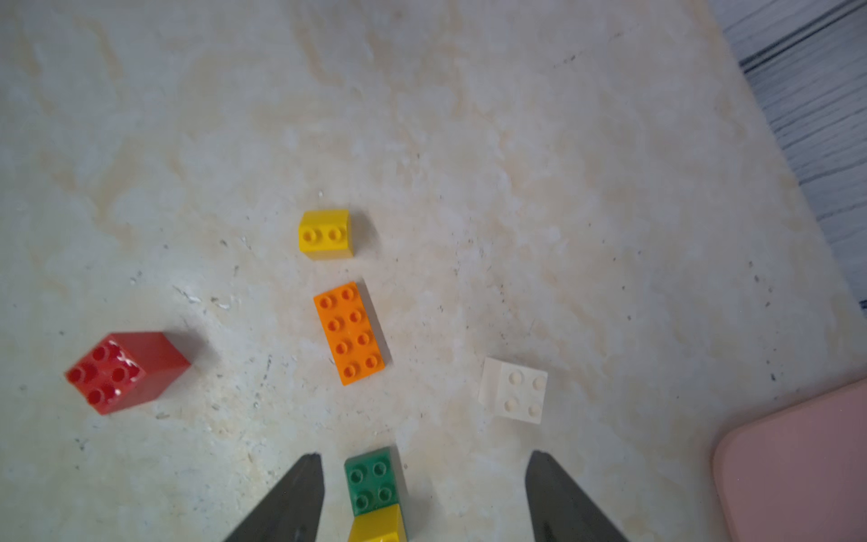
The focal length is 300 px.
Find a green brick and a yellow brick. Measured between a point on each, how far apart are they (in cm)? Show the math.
Green brick: pixel (368, 469), depth ≈ 20.7 cm
Yellow brick: pixel (326, 228), depth ≈ 20.3 cm
Offset in the image plane ≈ 15.5 cm
Depth offset = 20.7 - 20.3 = 0.4 cm
Total distance = √(offset in the image plane² + depth offset²) = √(15.5² + 0.4²) = 15.5 cm
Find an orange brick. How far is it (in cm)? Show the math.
Location: (341, 311)
Opposite edges: (327, 341), (371, 326)
Size in the image = √((371 - 327)² + (341 - 326)²) = 46 px
Real size ≈ 3.2 cm
Depth = focal length × real size / size in the image = 300 × 3.2 / 46 = 20.9 cm
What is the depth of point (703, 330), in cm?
24.9
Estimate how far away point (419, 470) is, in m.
0.220
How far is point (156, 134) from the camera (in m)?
0.225
